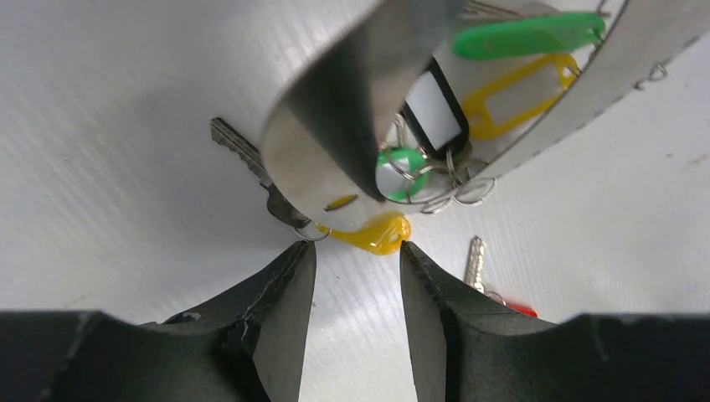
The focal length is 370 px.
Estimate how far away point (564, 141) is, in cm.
15.5
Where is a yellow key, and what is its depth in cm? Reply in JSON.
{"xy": [377, 234], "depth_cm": 14.9}
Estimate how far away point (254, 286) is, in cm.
9.5
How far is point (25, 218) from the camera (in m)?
0.107
